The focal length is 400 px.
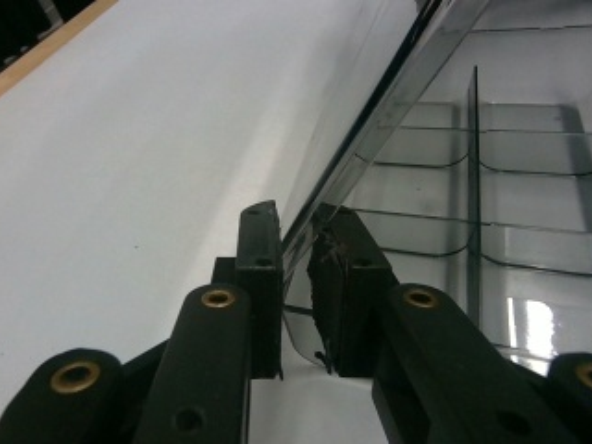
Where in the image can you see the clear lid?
[365, 111]

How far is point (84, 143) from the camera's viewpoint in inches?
11.31

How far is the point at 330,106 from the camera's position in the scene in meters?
0.27

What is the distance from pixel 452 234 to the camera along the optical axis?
0.17 meters

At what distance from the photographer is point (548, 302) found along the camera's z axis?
164 mm

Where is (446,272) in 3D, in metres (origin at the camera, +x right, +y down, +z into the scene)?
(0.063, 0.022, 0.177)

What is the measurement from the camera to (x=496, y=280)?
17.2cm

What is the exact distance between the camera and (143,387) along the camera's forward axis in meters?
0.06

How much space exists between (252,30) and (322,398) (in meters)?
0.33

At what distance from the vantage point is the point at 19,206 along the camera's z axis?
0.25 meters

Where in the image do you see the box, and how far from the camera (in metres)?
(552,185), 0.202 metres

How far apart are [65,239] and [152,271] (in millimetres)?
67

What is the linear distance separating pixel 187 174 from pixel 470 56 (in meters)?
0.18

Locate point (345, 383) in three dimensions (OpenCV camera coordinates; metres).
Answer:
(0.018, 0.061, 0.152)

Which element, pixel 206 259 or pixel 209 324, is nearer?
pixel 209 324

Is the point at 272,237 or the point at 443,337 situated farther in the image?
the point at 272,237

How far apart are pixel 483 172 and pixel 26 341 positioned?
0.787ft

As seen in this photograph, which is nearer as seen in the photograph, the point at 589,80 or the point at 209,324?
the point at 209,324

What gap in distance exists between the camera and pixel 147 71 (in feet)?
1.14
